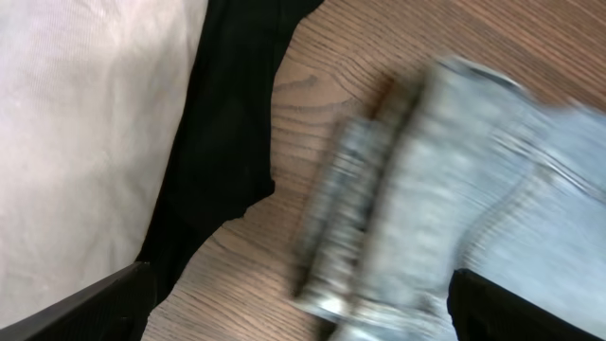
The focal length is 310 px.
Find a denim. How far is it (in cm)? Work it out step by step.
Location: (325, 295)
Edges: (317, 315), (410, 85)
Size in pixels = √((410 - 317)² + (315 - 85)²) = 248 px
Real size ≈ 18.0 cm
Depth = focal length × real size / size in pixels = 310 × 18.0 / 248 = 22.5 cm
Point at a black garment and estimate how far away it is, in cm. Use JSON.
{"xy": [218, 178], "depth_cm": 19.1}
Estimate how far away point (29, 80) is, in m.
0.145
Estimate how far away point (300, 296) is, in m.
0.226
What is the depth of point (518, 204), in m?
0.230
